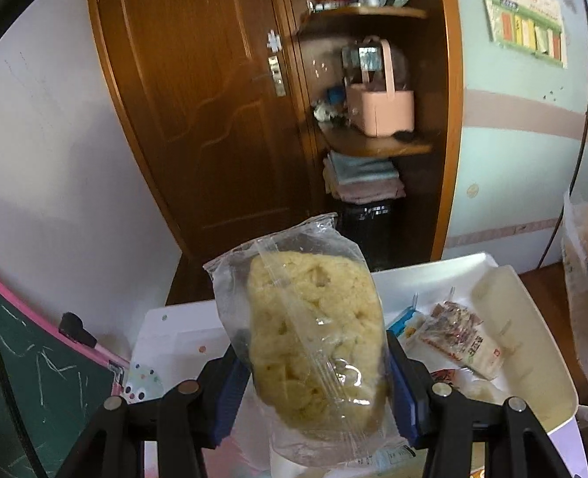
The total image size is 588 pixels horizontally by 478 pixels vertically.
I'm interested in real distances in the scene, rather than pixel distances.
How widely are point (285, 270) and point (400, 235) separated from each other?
44.37 inches

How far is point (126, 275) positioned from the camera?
1.051 m

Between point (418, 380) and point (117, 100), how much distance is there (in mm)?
1528

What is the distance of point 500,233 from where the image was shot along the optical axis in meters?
0.872

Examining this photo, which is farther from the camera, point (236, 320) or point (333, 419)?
point (236, 320)

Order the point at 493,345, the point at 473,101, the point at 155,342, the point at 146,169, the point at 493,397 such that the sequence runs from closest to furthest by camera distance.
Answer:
the point at 493,397, the point at 493,345, the point at 155,342, the point at 473,101, the point at 146,169

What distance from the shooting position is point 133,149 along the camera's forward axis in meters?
1.193

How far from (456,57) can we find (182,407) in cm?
78.9

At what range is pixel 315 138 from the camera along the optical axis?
4.145ft

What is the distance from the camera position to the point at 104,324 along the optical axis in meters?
0.829

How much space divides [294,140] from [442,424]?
1.332 meters

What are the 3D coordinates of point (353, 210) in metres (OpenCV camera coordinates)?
(0.238, -0.118, 1.071)

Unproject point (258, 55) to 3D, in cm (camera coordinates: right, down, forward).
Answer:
(-17.2, -82.7, 100.2)

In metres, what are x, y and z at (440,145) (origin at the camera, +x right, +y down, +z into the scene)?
(0.414, -0.282, 0.665)

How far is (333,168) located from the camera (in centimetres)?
113.6

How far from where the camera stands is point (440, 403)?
60mm

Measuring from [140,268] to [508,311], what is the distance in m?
1.377

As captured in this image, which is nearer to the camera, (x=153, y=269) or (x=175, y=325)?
(x=175, y=325)

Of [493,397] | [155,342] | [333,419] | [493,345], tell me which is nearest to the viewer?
[333,419]

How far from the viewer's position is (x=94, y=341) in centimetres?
47.1

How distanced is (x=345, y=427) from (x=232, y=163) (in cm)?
137.0

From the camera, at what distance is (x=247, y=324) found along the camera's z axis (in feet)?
0.320

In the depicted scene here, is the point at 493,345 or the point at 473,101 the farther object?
the point at 473,101
